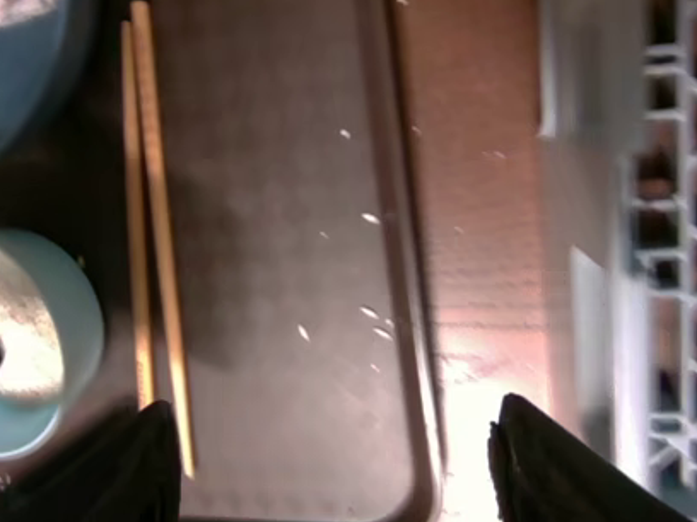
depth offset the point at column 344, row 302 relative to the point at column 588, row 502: 0.19 metres
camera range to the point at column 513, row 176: 0.23 metres
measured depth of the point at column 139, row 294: 0.28 metres
